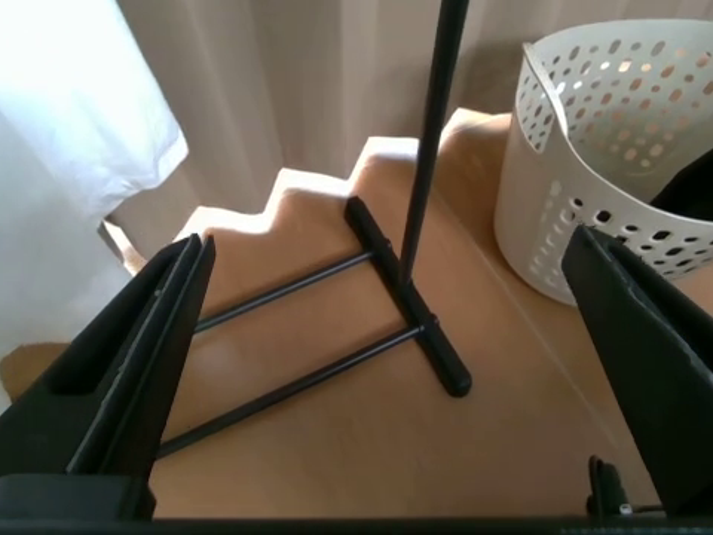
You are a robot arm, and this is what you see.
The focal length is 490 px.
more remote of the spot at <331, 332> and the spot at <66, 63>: spot at <331, 332>
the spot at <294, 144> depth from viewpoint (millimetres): 866
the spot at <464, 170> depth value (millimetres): 1002
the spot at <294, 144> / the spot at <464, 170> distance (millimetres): 358
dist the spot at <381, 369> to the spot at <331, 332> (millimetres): 103
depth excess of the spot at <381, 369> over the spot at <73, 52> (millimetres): 391
